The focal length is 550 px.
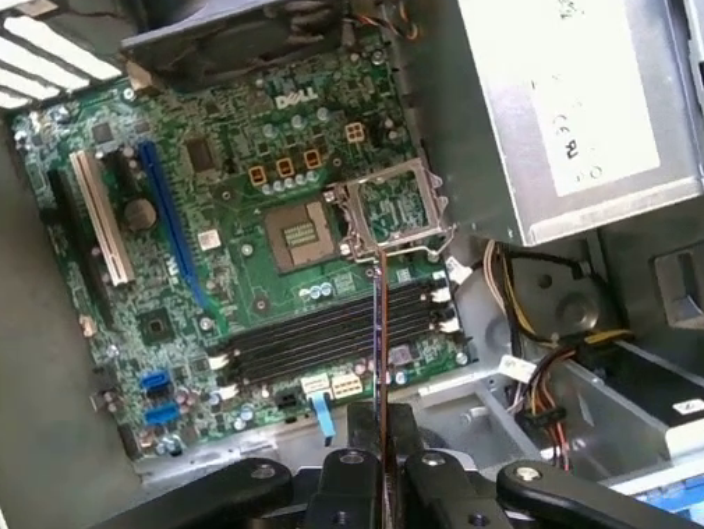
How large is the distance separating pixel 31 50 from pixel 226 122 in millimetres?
116

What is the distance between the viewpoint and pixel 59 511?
0.956 ft

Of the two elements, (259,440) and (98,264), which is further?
(259,440)

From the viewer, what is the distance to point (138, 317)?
364 millimetres

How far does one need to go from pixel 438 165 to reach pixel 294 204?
94mm

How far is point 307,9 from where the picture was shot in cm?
24.1

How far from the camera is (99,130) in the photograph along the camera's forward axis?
1.144 ft

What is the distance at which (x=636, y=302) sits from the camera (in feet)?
1.146

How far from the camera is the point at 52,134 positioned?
0.350 metres

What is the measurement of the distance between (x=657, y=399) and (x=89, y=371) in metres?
0.335

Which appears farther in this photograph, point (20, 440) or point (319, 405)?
point (319, 405)

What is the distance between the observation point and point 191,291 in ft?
1.192

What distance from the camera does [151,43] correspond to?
213 mm

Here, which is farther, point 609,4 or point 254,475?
point 609,4

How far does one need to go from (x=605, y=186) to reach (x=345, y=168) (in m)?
0.176

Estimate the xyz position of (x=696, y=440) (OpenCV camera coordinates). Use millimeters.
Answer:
(146, 75, 234)

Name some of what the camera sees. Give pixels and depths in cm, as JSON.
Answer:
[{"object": "fan", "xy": [244, 13], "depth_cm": 21.3}, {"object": "white label", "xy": [598, 124], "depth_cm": 21.8}, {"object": "processor socket", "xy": [301, 228], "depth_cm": 36.1}, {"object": "power supply", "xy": [508, 27], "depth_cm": 21.3}, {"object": "motherboard", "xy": [244, 279], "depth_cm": 36.4}]

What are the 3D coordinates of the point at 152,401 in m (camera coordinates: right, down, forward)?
(-0.136, 0.093, 0.371)
